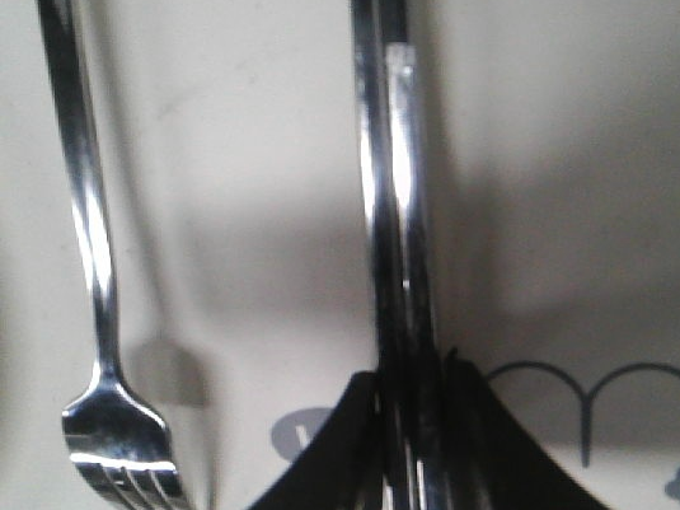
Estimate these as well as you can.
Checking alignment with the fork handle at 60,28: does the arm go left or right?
Should be left.
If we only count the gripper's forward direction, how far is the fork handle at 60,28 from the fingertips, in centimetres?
Roughly 1.5 centimetres ahead of the tips.
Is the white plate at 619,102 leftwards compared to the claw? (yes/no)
no
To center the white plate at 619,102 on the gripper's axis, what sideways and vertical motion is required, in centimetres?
It's 3.3 centimetres right and 5.6 centimetres up in the gripper's frame.
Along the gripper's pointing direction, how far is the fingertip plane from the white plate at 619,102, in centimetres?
Still 0.7 centimetres.
